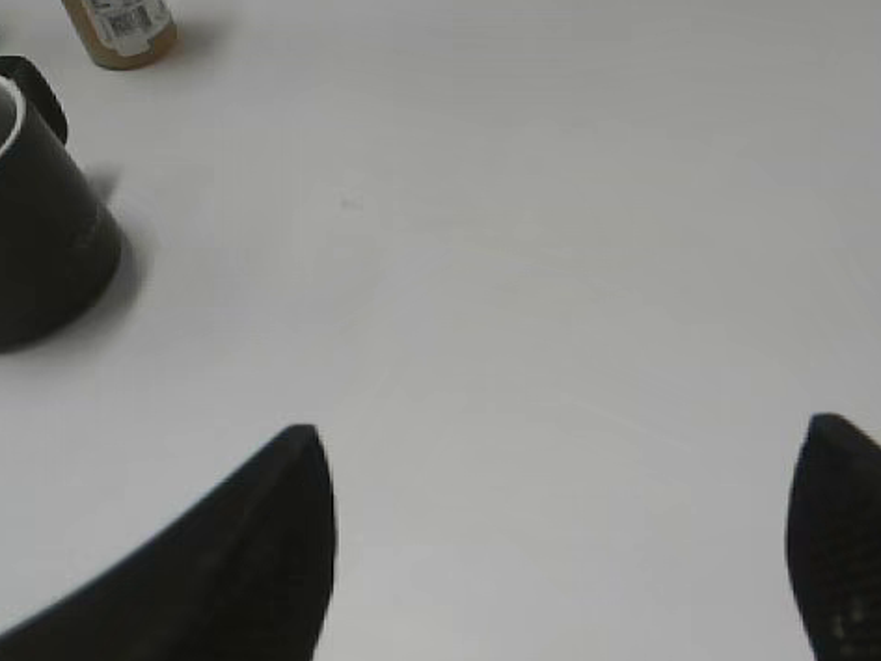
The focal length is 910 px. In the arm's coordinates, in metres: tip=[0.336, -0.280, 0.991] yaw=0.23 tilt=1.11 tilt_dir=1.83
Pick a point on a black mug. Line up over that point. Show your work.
Black mug: at (34, 228)
Spot straight below the gripper: below the image
Error right in the image: about -0.217 m
Error up in the image: about 0.204 m
Image right, in the arm's axes = (cos(yaw), sin(yaw)) = (cos(0.23), sin(0.23)) = (0.974, 0.228)
Image up, in the arm's axes = (-sin(yaw), cos(yaw)) = (-0.228, 0.974)
Move = error right * image right + error up * image up = -0.217 * (0.974, 0.228) + 0.204 * (-0.228, 0.974) = (-0.258, 0.149) m
New position = tip + move = (0.336, -0.280) + (-0.258, 0.149) = (0.078, -0.131) m
Distance to move = sqrt((-0.258)^2 + 0.149^2) = 0.298 m
Lined up before the move (within 0.02 m)? 0.298 >= 0.02, so no
